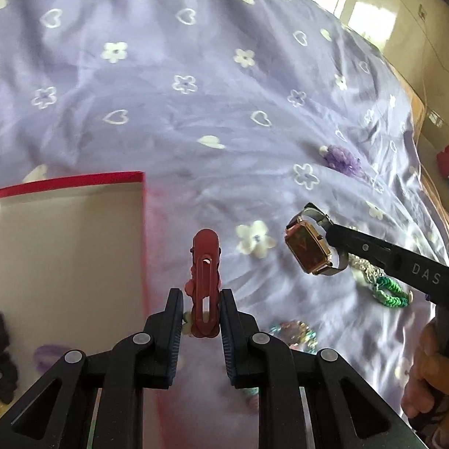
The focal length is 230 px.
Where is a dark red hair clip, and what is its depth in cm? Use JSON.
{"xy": [205, 279], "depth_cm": 11.9}
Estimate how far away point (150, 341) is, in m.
0.076
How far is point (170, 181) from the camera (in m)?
0.250
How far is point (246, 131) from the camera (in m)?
0.328
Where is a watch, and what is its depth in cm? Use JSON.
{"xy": [307, 249], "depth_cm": 14.0}
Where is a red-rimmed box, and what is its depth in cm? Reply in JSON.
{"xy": [63, 180], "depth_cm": 21.2}
